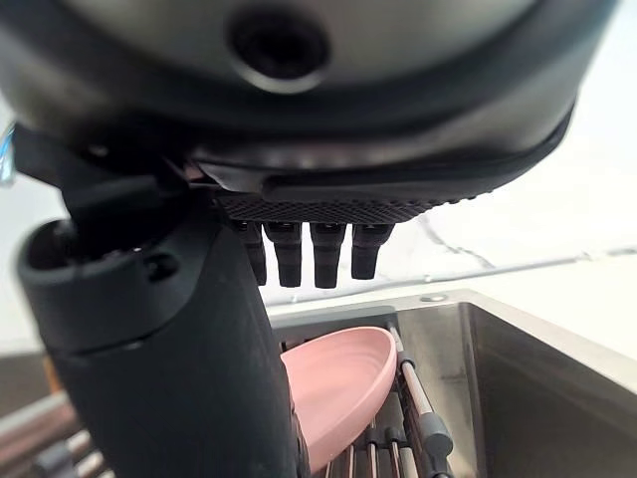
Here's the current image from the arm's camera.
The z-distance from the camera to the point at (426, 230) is 17.9 inches.
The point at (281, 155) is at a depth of 2.0 inches.
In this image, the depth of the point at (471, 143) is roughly 2.1 inches.
